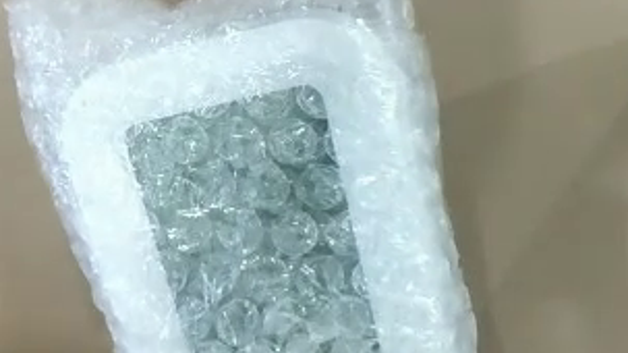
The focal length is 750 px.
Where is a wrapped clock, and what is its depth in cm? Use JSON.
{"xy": [276, 339], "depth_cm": 15.6}
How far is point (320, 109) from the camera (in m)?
0.141
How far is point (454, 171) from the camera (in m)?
0.198
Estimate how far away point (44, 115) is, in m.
0.145
